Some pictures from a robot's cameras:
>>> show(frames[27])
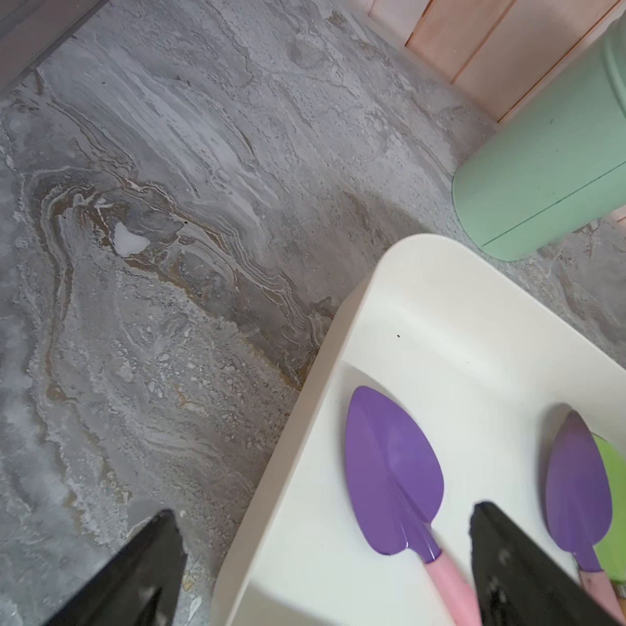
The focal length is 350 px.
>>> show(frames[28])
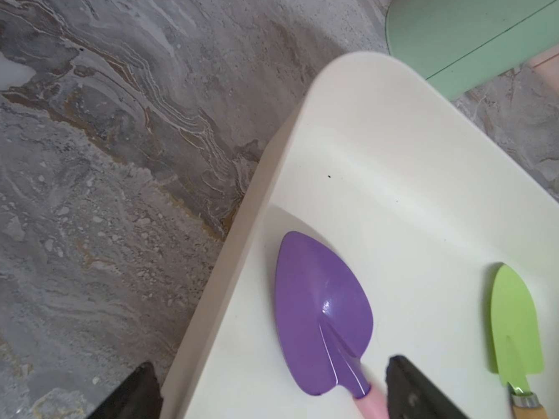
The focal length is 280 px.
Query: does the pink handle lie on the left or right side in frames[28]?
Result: Right.
